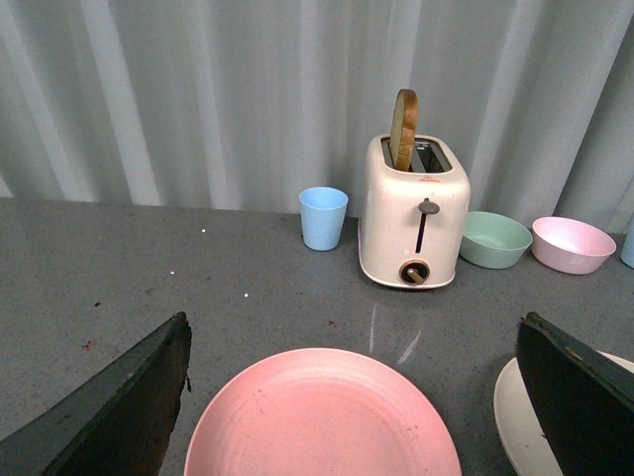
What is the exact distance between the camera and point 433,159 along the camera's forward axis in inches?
21.78

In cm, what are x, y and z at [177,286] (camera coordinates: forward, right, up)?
(54.2, -19.1, -5.8)

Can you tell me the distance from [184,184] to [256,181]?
135mm

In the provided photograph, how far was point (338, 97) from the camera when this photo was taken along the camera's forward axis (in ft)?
2.082

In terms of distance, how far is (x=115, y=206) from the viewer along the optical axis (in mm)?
742

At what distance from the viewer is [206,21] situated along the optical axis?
56.9cm

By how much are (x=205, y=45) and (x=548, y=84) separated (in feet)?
1.701

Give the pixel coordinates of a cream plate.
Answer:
(515, 421)

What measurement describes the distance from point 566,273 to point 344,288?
35.1 cm

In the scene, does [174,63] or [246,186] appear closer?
[174,63]

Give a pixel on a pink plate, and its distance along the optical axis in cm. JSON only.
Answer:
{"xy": [322, 417], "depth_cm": 38.7}

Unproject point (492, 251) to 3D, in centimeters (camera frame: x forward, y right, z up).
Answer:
(58.1, 26.0, -1.1)

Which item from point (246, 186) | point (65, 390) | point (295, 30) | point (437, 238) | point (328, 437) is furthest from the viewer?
point (246, 186)

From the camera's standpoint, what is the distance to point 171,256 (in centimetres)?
60.7

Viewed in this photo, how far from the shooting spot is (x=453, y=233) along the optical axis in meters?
0.491

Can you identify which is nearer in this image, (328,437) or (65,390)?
(328,437)

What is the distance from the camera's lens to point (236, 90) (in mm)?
632

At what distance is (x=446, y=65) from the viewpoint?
1.977 ft

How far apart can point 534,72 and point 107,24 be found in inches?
25.25
